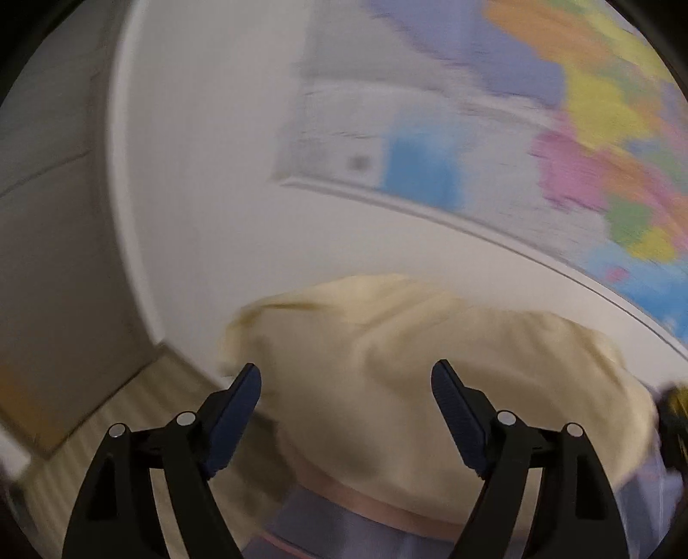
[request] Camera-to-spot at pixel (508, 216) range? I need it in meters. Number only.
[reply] 0.268
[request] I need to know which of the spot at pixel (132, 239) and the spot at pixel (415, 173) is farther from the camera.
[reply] spot at pixel (132, 239)
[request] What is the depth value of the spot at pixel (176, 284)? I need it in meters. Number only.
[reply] 0.693
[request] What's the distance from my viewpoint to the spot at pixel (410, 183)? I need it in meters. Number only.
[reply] 0.306
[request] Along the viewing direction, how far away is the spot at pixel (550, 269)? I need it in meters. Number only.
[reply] 0.267
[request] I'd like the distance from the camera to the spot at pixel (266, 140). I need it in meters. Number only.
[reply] 0.355
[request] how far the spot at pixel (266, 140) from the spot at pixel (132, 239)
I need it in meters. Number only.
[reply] 0.702
